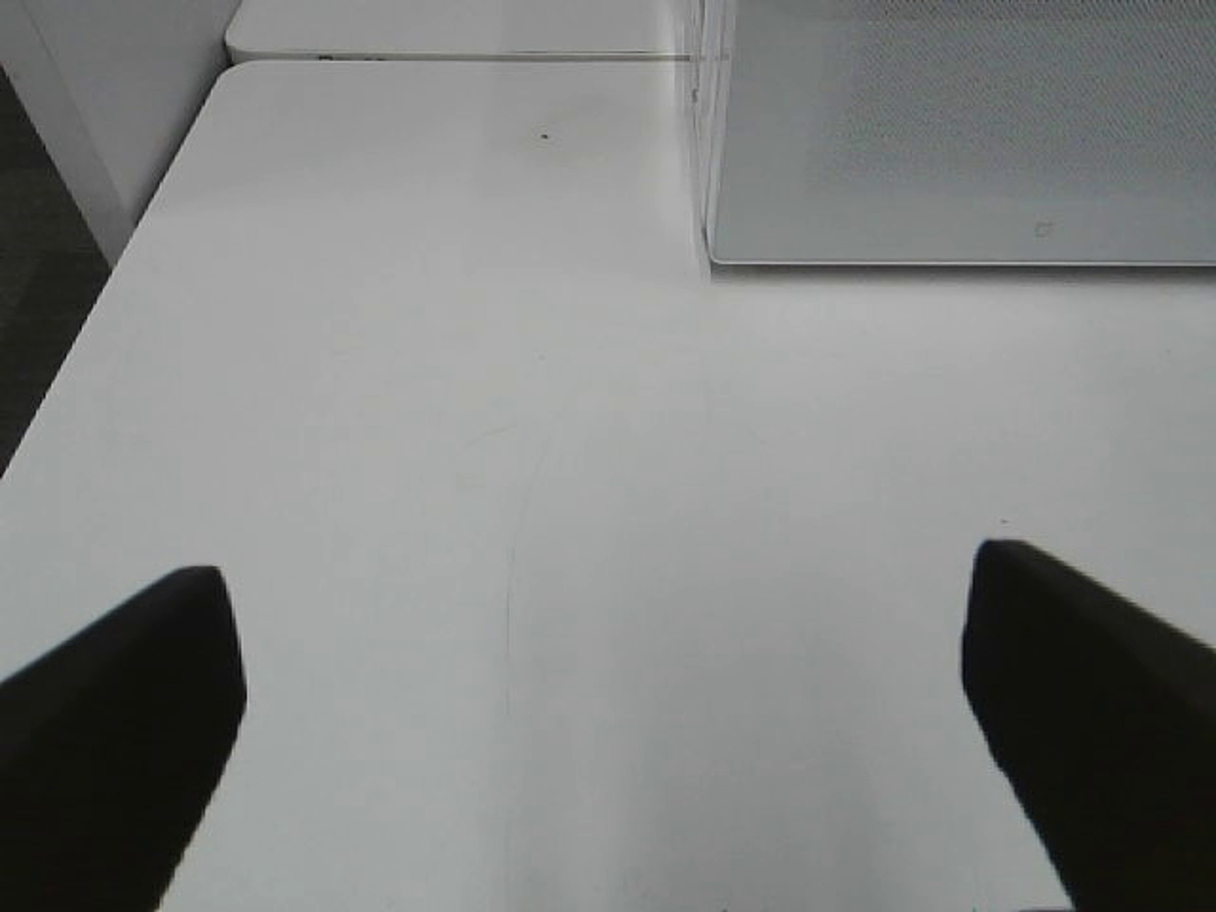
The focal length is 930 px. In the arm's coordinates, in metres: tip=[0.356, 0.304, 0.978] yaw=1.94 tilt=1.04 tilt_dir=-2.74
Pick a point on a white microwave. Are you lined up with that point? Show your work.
White microwave: pixel (871, 132)
Spot straight below the gripper: below the image
Gap right in the image ≈ 0.126 m
Gap up in the image ≈ 0.345 m
Image right, in the arm's axes = (cos(yaw), sin(yaw)) = (cos(1.94), sin(1.94)) = (-0.361, 0.933)
Image up, in the arm's axes = (-sin(yaw), cos(yaw)) = (-0.933, -0.361)
Move = gap right × image right + gap up × image up = 0.126 × (-0.361, 0.933) + 0.345 × (-0.933, -0.361) = (-0.367, -0.007) m
Target = tip + move = (0.356, 0.304) + (-0.367, -0.007) = (-0.011, 0.297) m
Length of the move = √((-0.367)² + (-0.007)²) = 0.367 m
Lined up (within 0.02 m)? 0.367 ≥ 0.02, so no
